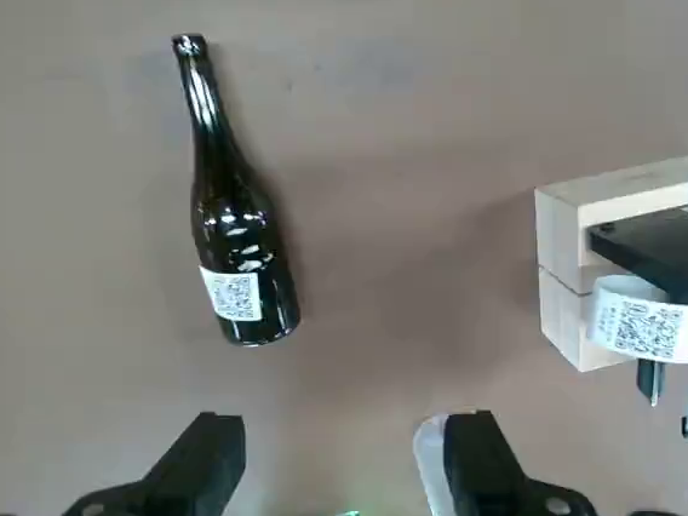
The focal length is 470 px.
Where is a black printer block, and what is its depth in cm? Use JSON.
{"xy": [618, 251], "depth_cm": 42.2}
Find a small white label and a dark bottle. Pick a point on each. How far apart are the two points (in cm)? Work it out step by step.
Small white label: at (234, 294), depth ≈ 45.2 cm
Dark bottle: at (233, 208), depth ≈ 43.6 cm
Offset in the image plane ≈ 8.1 cm
Depth offset = 45.2 - 43.6 = 1.6 cm
Straight-line distance = sqrt(offset in the image plane^2 + depth offset^2) = sqrt(8.1^2 + 1.6^2) = 8.3 cm
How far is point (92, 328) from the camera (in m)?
0.529
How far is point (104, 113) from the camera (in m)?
0.452
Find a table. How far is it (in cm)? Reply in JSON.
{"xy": [411, 161], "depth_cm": 51.4}
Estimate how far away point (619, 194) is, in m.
0.469
